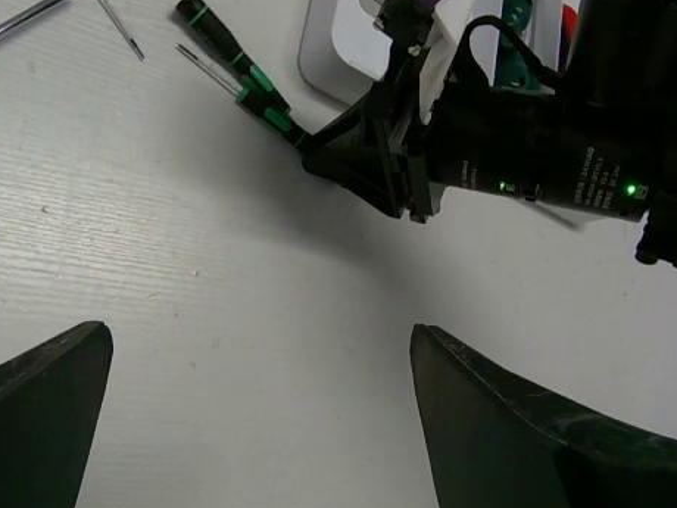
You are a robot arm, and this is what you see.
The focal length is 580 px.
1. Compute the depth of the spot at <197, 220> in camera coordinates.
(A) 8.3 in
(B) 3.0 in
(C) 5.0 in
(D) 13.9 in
D
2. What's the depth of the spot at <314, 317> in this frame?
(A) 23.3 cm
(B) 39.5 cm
B
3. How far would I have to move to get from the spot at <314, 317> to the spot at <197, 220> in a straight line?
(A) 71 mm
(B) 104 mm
B
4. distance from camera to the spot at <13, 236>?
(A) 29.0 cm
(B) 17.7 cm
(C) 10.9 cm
A
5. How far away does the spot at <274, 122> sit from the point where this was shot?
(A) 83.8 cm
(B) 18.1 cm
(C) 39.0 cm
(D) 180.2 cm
C
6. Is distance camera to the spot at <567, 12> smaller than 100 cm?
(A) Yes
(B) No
A
